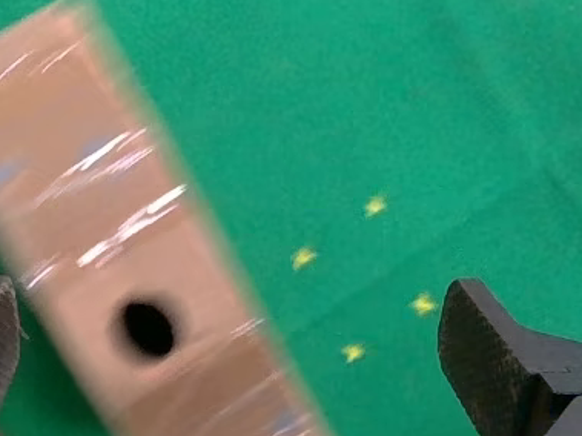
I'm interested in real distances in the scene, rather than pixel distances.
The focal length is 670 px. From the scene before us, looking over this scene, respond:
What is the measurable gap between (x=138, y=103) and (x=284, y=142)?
9.8 cm

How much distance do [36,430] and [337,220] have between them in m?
0.236

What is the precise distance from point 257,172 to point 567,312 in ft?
0.863

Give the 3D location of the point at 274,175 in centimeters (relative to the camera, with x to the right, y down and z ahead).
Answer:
(-1.2, -2.7, 44.1)

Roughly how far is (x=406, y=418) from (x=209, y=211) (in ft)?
0.661

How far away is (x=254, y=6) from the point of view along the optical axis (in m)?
0.438

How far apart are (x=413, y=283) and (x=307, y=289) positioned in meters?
0.080

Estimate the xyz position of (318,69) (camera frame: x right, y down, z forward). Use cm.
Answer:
(1.6, -9.7, 45.5)

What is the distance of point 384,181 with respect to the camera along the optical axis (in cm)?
47.3

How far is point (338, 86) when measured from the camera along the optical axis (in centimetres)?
46.1

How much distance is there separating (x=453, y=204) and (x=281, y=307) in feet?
0.482

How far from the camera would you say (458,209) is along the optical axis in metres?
0.495

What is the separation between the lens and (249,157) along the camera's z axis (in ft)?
1.428

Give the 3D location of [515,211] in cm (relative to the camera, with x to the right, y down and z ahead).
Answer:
(16.0, -0.4, 51.3)

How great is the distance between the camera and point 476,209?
0.500 meters

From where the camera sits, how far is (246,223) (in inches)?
17.04

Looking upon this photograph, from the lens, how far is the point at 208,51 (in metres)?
0.425

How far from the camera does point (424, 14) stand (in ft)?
1.600
